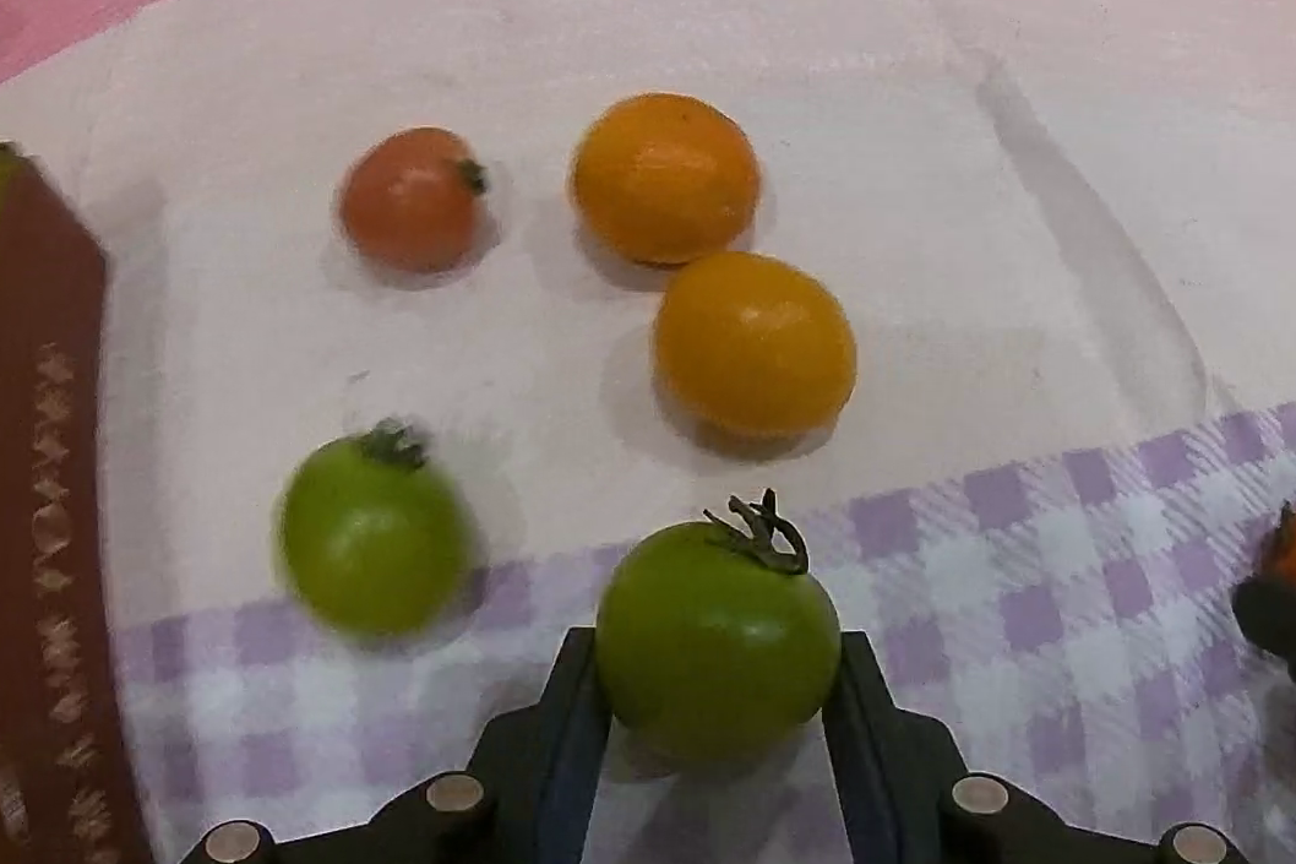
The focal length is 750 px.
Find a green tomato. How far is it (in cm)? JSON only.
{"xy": [717, 645], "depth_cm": 9.8}
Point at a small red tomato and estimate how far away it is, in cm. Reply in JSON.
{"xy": [410, 197], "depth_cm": 14.3}
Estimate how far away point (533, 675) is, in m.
0.132
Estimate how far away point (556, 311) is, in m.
0.161
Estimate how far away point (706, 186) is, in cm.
14.5
